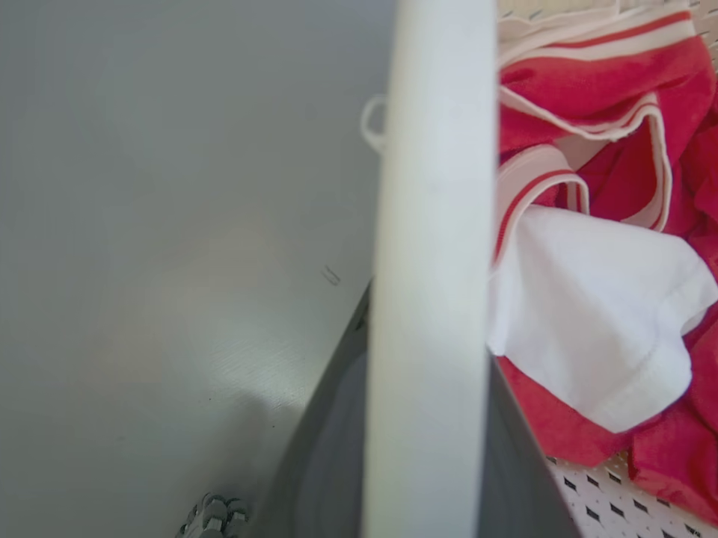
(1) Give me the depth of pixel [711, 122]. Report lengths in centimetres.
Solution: Somewhere near 13.0 centimetres.
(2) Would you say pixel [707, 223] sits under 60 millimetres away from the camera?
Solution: no
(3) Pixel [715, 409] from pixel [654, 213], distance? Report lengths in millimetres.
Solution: That's roughly 77 millimetres.
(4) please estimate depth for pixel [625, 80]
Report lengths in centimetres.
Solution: It's roughly 10.6 centimetres from the lens.
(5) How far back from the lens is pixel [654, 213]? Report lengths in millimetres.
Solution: Pixel [654, 213] sits about 130 millimetres away.
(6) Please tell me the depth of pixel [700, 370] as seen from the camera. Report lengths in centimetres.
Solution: Looks like 12.1 centimetres.
